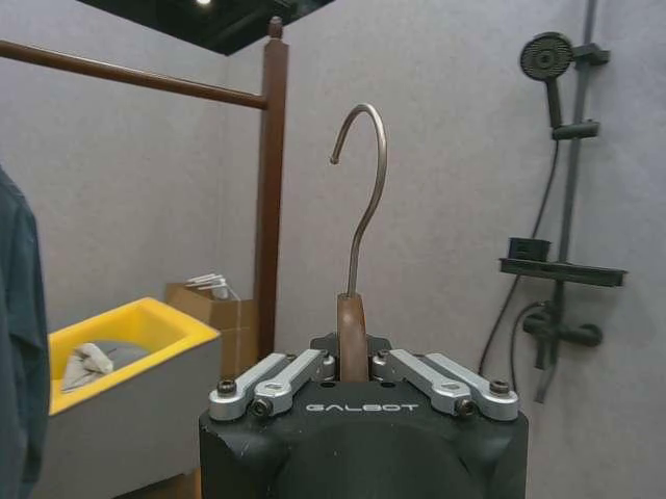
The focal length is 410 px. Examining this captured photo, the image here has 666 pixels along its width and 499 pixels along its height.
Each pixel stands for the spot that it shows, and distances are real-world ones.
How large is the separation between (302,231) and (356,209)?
1.111ft

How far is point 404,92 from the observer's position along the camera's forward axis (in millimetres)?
1472

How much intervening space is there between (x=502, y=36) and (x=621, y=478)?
4.107 ft

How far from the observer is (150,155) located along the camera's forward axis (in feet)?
6.989

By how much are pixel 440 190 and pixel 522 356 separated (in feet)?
1.879

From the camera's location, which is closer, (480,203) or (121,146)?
(480,203)

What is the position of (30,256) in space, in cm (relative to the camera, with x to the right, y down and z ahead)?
(-31.4, 0.4, 42.5)

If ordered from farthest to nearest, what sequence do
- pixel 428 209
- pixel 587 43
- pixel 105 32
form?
pixel 105 32
pixel 428 209
pixel 587 43

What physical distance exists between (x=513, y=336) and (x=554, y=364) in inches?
5.30

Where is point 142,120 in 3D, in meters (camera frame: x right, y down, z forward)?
(-0.965, -0.684, 2.092)

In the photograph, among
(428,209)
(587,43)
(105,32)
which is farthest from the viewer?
(105,32)

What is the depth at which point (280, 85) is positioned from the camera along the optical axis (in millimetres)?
677

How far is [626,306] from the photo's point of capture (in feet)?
3.298

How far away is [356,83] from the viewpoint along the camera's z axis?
163.5 cm

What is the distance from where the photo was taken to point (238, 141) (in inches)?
92.34

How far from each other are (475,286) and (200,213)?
158.3 centimetres

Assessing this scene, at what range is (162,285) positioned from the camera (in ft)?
7.317

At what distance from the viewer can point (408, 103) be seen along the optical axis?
1.456 metres

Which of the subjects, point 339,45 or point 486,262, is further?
point 339,45

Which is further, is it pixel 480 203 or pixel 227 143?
pixel 227 143

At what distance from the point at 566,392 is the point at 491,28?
3.570ft

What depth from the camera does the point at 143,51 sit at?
6.728ft

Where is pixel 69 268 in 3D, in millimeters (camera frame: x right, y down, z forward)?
(-1288, 81, 2006)
